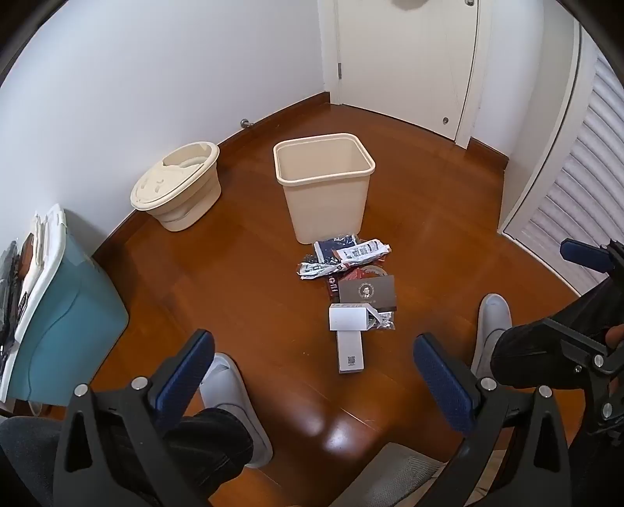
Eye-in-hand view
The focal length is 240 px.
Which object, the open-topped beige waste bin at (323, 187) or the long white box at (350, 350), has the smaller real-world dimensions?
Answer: The long white box.
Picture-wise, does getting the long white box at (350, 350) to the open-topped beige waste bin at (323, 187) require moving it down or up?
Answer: Up.
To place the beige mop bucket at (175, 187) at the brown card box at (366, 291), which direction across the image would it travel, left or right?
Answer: Right.
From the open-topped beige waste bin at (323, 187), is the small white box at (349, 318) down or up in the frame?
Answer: Down.
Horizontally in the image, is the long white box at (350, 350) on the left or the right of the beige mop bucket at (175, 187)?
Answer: Right.
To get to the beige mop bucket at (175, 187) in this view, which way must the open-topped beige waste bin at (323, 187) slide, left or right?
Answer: Left.
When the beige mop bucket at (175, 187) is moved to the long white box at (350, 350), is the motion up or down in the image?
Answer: Down.
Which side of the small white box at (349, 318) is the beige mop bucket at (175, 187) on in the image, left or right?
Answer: Left.
